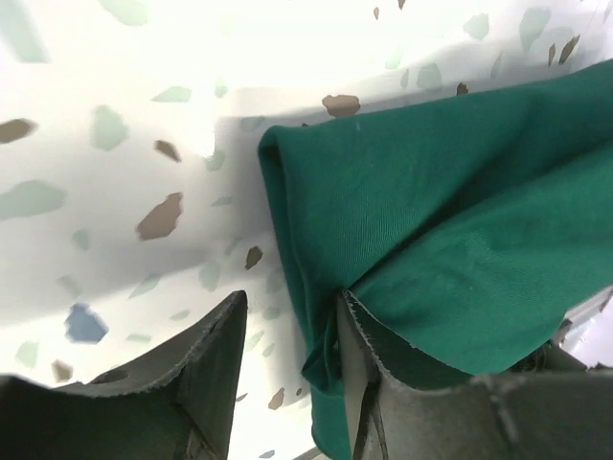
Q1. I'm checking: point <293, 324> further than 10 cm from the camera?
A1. Yes

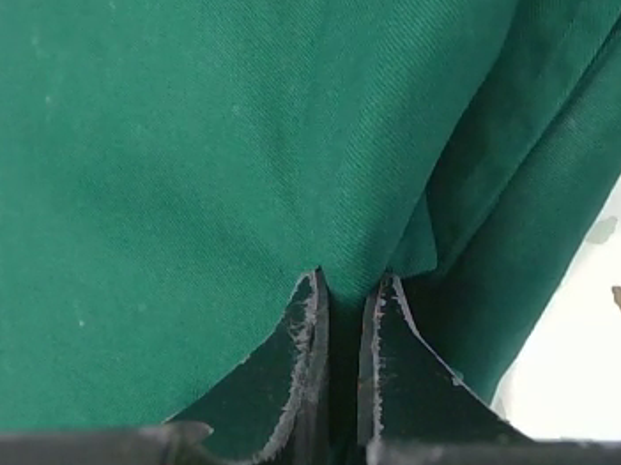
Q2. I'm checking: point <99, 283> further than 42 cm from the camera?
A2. No

